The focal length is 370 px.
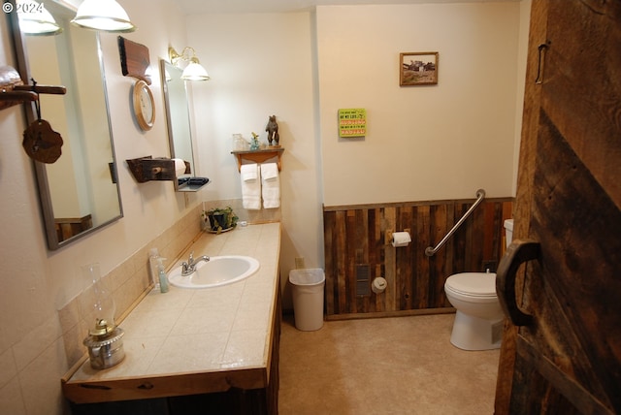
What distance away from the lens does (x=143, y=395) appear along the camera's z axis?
119cm

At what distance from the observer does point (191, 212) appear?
2664mm

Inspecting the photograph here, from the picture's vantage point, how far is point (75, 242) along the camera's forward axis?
1.26 meters

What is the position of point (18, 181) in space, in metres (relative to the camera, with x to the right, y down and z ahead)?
(-0.81, -0.07, 1.03)

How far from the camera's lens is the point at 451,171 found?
118 inches

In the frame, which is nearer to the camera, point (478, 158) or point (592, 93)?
point (592, 93)

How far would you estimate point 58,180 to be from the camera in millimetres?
1197

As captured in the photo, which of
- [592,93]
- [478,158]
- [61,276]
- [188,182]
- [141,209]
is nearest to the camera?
[592,93]

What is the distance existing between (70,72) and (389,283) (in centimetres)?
261

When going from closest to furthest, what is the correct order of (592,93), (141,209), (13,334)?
(592,93), (13,334), (141,209)

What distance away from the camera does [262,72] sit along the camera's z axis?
2.93 meters

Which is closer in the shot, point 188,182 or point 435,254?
point 188,182

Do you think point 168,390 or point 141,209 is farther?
point 141,209

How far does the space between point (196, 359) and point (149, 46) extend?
5.59ft

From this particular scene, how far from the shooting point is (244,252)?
236cm

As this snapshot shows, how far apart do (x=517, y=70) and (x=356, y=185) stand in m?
1.53

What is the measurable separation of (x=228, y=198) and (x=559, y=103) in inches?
107

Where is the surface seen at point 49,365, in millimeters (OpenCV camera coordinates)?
(-783, 474, 1113)

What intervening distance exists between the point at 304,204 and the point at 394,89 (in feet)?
3.79

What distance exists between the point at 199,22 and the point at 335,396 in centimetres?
281

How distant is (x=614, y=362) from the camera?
0.54 metres

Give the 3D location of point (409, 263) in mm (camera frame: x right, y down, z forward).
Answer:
(831, 466, 3094)

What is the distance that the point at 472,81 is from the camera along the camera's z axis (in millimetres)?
2881
